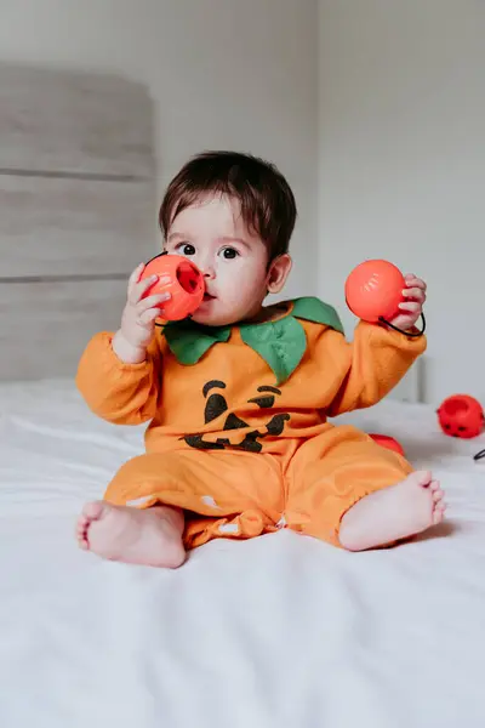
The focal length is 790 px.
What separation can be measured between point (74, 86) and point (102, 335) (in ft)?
4.85

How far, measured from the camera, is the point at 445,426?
5.00 ft

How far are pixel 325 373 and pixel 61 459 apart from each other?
0.49 m

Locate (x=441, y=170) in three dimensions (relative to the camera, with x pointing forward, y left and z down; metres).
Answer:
(2.24, -0.57, -0.55)

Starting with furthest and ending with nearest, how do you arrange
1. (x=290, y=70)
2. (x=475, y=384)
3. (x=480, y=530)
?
(x=290, y=70)
(x=475, y=384)
(x=480, y=530)

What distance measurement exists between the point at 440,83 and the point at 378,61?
327 millimetres

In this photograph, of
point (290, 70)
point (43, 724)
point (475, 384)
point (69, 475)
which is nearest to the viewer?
point (43, 724)

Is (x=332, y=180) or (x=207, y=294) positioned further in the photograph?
(x=332, y=180)

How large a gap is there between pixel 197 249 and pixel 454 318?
1.33 m

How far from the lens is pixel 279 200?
44.2 inches

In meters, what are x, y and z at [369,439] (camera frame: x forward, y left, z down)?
(1.12, -0.18, 0.11)

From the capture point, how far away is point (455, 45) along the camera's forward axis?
215 centimetres

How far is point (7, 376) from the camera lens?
226cm

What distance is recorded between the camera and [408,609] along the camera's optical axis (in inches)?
30.0

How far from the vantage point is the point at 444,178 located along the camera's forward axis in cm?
223

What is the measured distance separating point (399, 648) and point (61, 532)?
471 millimetres

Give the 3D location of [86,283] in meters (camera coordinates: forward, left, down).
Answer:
(2.34, 0.46, -0.24)

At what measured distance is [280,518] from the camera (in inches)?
40.1

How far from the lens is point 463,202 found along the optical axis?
217 centimetres

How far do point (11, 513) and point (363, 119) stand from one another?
1.93 metres

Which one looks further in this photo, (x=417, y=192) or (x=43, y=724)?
(x=417, y=192)

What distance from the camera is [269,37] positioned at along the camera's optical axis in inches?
105
